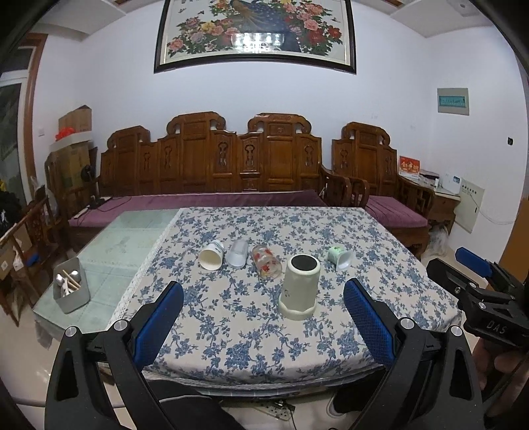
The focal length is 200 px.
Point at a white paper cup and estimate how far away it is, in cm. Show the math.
Location: (210, 257)
Edge pixels: (199, 252), (223, 257)
Size in the image = √((223 − 199)² + (257 − 252)²) = 25 px
True size ≈ 7.2 cm
Distance from the camera = focal length × true size / size in the image = 200 × 7.2 / 25 = 57.6 cm
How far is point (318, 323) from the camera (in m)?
0.411
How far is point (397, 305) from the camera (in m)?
0.435
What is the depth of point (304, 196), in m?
1.512
